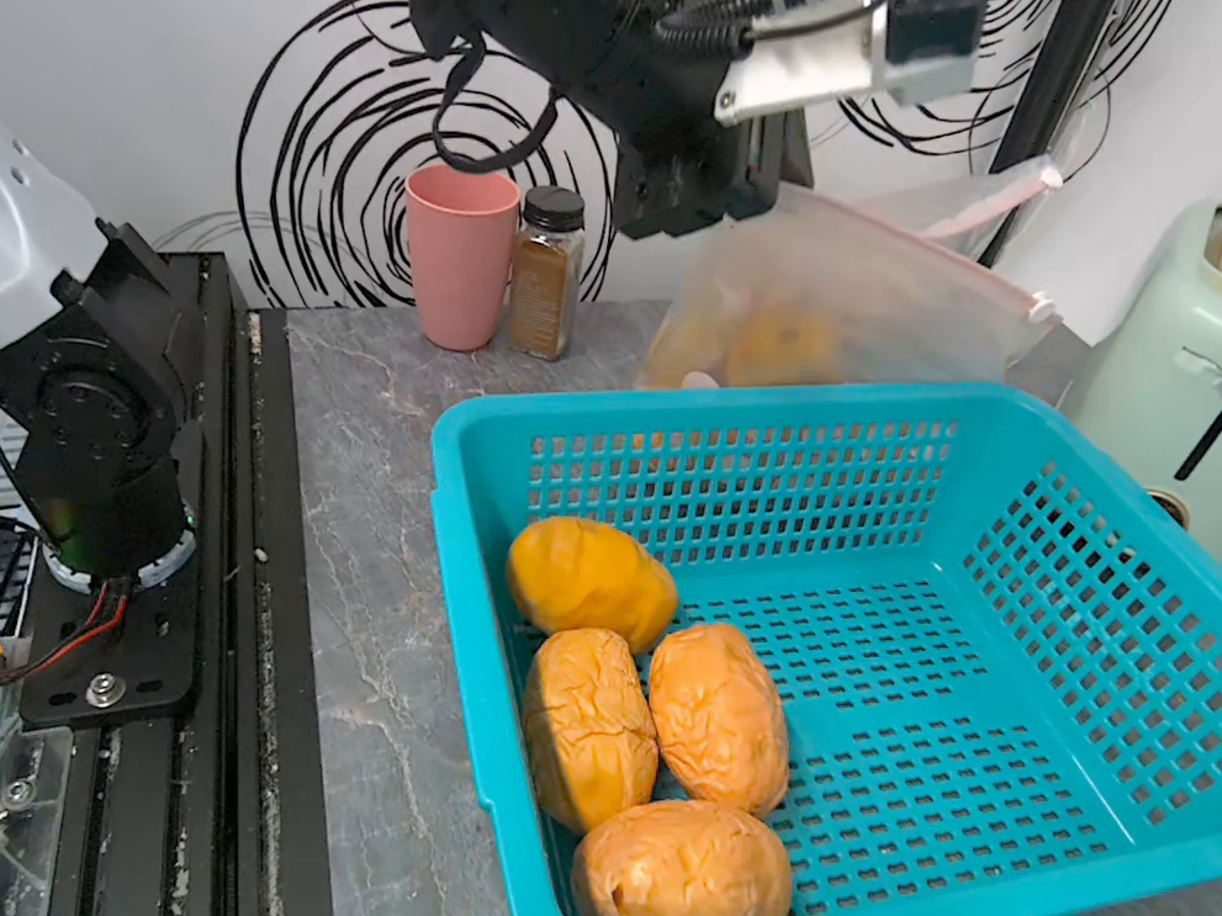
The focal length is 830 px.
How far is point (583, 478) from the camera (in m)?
0.426
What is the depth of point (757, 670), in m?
0.377
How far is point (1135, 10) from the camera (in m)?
0.712
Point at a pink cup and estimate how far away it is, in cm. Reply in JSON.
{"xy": [460, 207], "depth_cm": 59.5}
